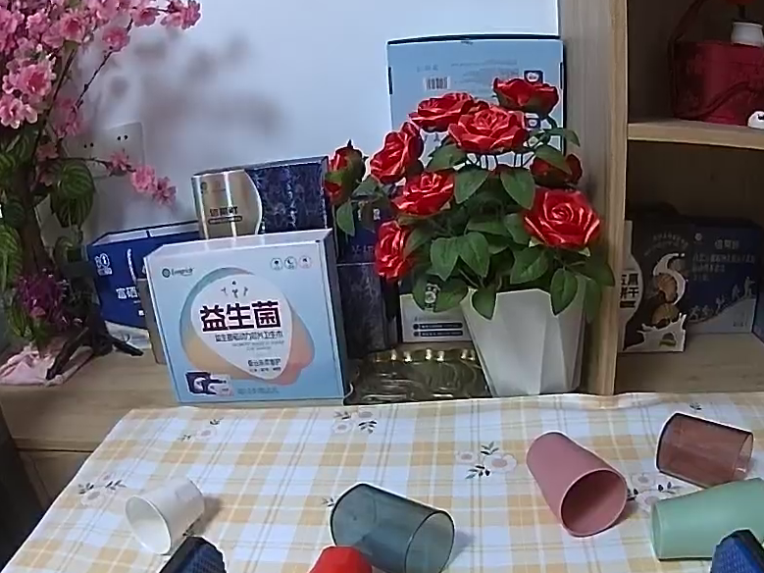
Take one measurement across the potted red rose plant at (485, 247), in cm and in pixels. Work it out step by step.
Physical span ≈ 25.0 cm
Opposite edges: (386, 278), (597, 214)
Span in pixels = √((597 - 386)² + (278 - 214)²) = 220 px
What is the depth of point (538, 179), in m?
0.63
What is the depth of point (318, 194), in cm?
85.1
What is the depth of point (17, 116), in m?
0.51
